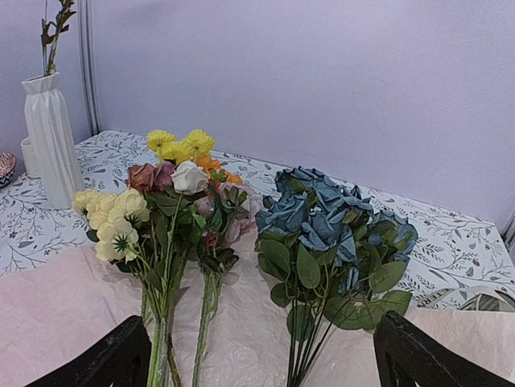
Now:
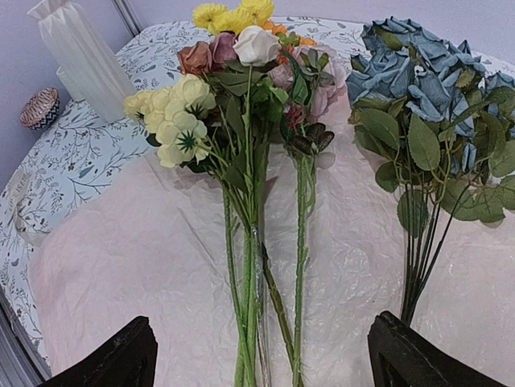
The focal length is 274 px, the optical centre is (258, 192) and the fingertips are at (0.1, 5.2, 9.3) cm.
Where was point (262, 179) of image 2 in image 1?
[176, 286]
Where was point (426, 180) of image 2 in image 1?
[311, 297]
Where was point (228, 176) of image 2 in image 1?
[148, 277]
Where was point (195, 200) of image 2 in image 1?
[119, 293]
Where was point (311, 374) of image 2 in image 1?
out of view
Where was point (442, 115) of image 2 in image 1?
[328, 246]
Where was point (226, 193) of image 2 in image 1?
[145, 291]
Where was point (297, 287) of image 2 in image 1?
[194, 372]
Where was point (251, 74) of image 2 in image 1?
[180, 200]
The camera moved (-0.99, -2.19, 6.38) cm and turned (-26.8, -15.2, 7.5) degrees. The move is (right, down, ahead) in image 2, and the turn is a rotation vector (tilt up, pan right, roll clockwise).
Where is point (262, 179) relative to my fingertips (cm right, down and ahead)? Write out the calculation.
Same point in image 1: (176, 286)
Lens distortion: too large to triangulate
Depth by eye ~ 27.4 cm
Right of the camera = (x - centre x) * depth / focal length = (262 - 258) * 27.4 / 274 = 0.4 cm
Down from the camera = (y - centre y) * depth / focal length = (179 - 192) * 27.4 / 274 = -1.3 cm
Offset = (right, down, depth) - fingertips = (0.4, -1.3, 27.4) - (0.1, 5.2, 9.3) = (0.3, -6.5, 18.1) cm
Would closing now pinch that exact spot? no
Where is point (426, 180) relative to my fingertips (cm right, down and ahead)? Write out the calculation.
Same point in image 1: (311, 297)
Lens distortion: too large to triangulate
Depth by eye ~ 22.8 cm
Right of the camera ~ 16.0 cm
Down from the camera ~ -1.1 cm
Offset = (right, down, depth) - fingertips = (16.0, -1.1, 22.8) - (0.1, 5.2, 9.3) = (15.9, -6.3, 13.5) cm
Would closing now pinch that exact spot? no
